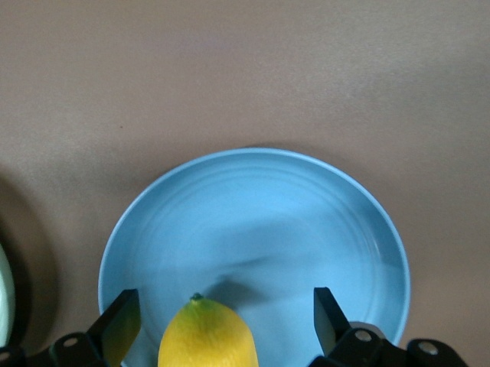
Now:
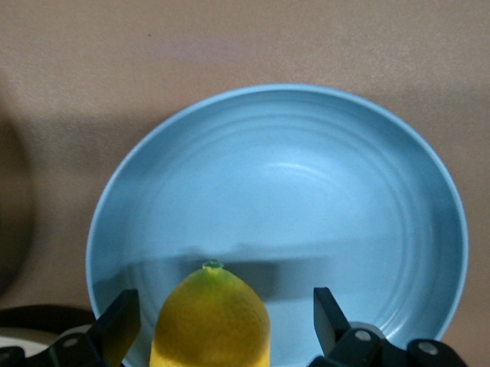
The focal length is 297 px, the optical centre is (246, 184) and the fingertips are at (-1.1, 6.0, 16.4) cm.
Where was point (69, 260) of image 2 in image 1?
[88, 307]
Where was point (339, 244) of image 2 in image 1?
[306, 263]
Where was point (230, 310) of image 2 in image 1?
[211, 334]
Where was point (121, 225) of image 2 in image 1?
[124, 265]
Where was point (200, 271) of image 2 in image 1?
[187, 304]
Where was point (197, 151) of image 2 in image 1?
[181, 201]
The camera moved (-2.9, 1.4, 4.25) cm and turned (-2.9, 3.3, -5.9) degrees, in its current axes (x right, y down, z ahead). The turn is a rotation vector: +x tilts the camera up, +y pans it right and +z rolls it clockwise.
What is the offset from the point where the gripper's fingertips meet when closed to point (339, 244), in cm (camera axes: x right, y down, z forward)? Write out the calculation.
In image 1: (306, 263)
Lens distortion: small
With the camera's turn undone = (306, 263) rotated by (2.9, -3.3, 5.9) degrees = (280, 251)
Shift in x = 280 − 339 = -59 px
Pixels from centre = 280 − 246 = 34 px
Depth = (focal length × move right − pixels from centre × move ahead) ÷ shift = (297 × (-2.9) − 34 × 4.25) ÷ (-59) = (-861.3 − 144.5) ÷ (-59) = -1005.8 ÷ (-59) = 17.0 cm
Right of the camera = (x − centre x) × depth ÷ focal length = (339 − 246) × 17.0 ÷ 297 = 5.3 cm
Down from the camera = (y − centre y) × depth ÷ focal length = (244 − 184) × 17.0 ÷ 297 = 3.4 cm
Offset = (right, down, depth) − fingertips = (5.3, 3.4, 17.0) − (-1.1, 6.0, 16.4) = (6.4, -2.6, 0.6) cm
Between the fingers? no
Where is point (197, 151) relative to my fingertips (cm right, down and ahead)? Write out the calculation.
In image 1: (181, 201)
Lens distortion: small
With the camera's turn undone = (181, 201) rotated by (2.9, -3.3, 5.9) degrees = (162, 178)
Shift in x = 162 − 197 = -35 px
Pixels from centre = 162 − 246 = -84 px
Depth = (focal length × move right − pixels from centre × move ahead) ÷ shift = (297 × (-2.9) − (-84) × 4.25) ÷ (-35) = (-861.3 − (-357)) ÷ (-35) = -504.3 ÷ (-35) = 14.4 cm
Right of the camera = (x − centre x) × depth ÷ focal length = (197 − 246) × 14.4 ÷ 297 = -2.4 cm
Down from the camera = (y − centre y) × depth ÷ focal length = (151 − 184) × 14.4 ÷ 297 = -1.6 cm
Offset = (right, down, depth) − fingertips = (-2.4, -1.6, 14.4) − (-1.1, 6.0, 16.4) = (-1.3, -7.6, -2.0) cm
Between the fingers? no
